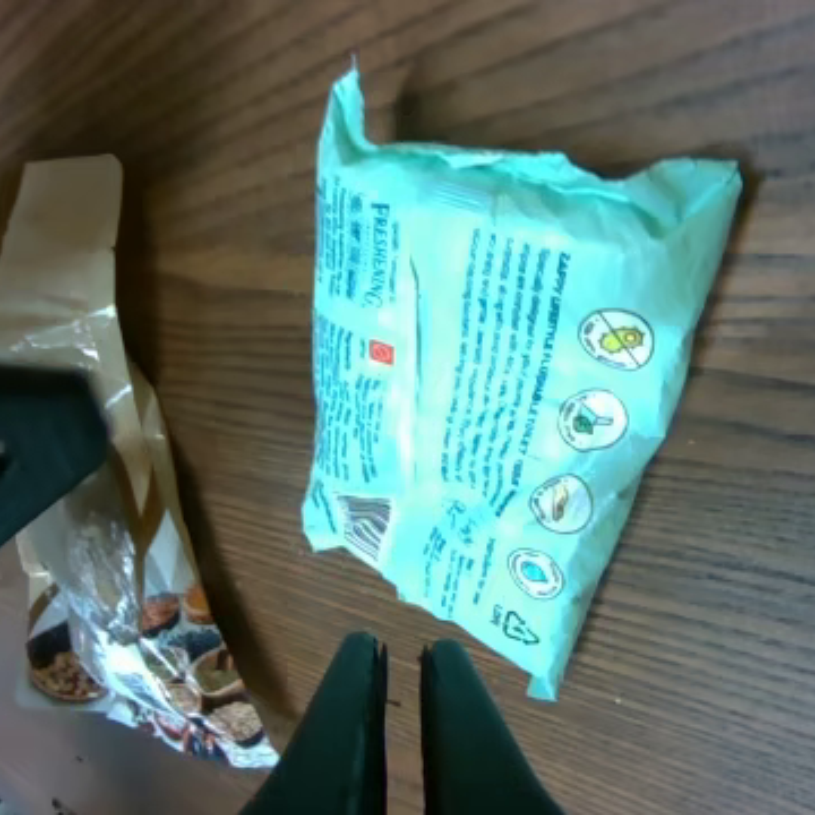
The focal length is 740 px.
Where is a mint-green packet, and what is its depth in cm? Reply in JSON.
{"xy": [515, 272], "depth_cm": 12.4}
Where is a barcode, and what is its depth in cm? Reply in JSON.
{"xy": [365, 510], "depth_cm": 17.0}
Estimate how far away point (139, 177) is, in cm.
21.9
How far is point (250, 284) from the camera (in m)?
0.21
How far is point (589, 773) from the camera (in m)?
0.19
